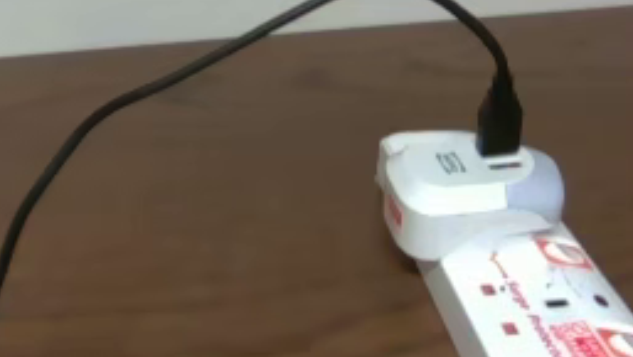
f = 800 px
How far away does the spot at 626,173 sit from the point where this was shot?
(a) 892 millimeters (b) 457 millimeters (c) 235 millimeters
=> b
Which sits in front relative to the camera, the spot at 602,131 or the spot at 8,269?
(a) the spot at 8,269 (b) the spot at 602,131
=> a
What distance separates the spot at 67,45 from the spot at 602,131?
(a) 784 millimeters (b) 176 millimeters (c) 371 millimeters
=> c
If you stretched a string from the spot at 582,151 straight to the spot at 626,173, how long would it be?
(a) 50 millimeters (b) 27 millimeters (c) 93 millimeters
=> b
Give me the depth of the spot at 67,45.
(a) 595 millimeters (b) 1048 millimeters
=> a
